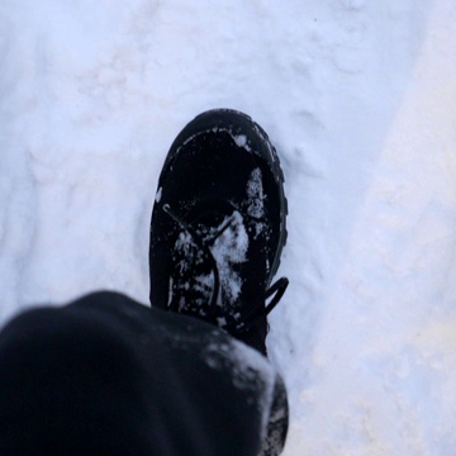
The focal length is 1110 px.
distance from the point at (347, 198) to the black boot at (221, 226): 11.2 cm.
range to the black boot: 95.1 cm.
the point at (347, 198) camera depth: 93.2 cm.
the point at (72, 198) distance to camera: 94.1 cm.
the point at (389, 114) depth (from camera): 92.6 cm.
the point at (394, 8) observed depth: 92.4 cm.
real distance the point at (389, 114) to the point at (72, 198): 27.8 cm.
